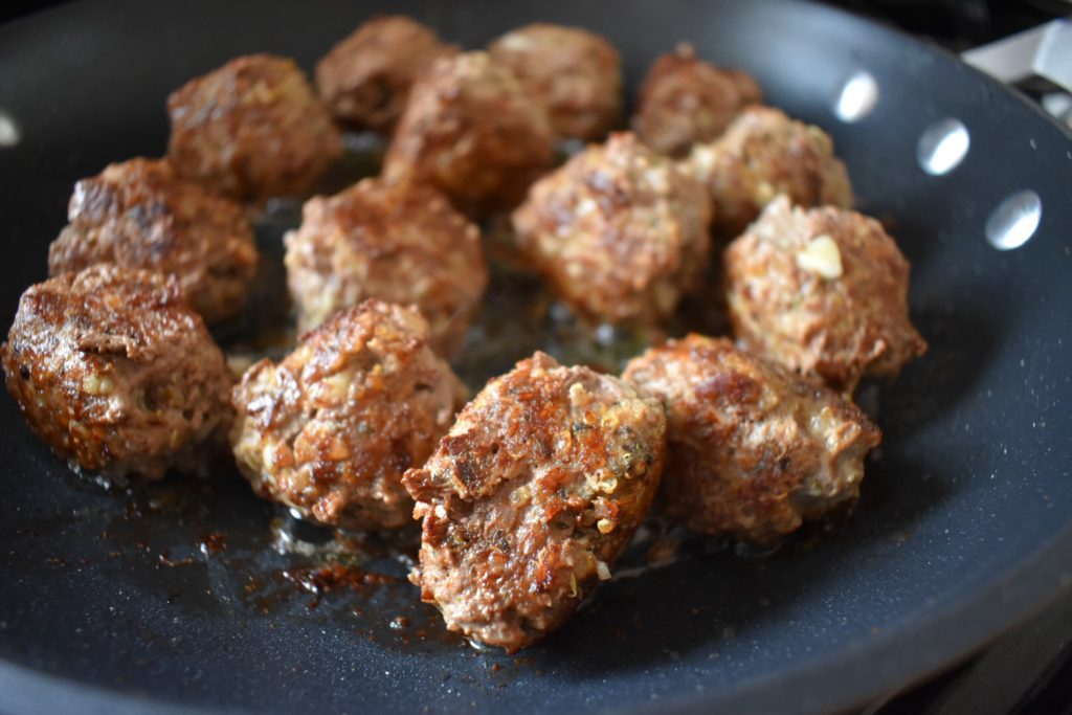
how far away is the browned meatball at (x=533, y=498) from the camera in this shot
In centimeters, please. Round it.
23 cm
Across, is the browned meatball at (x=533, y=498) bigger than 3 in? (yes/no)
No
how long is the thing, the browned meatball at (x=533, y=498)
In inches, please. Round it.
2 in
